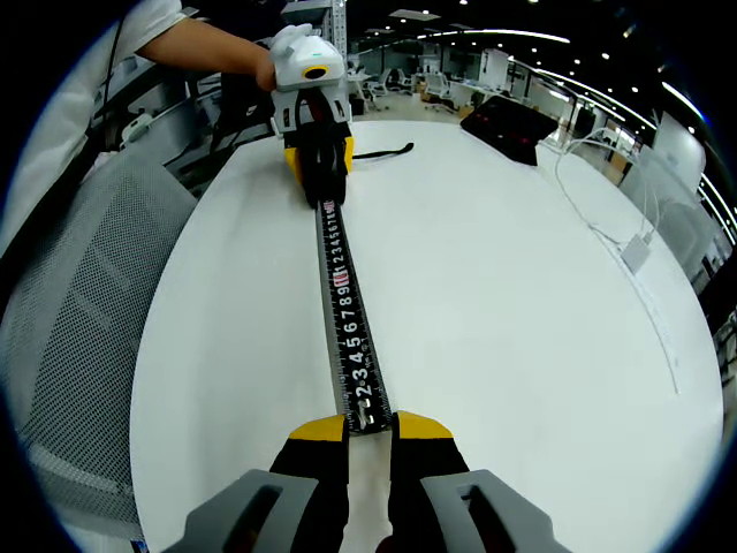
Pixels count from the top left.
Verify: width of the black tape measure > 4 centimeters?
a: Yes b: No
b
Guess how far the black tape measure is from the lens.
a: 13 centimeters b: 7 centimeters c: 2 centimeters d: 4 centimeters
a
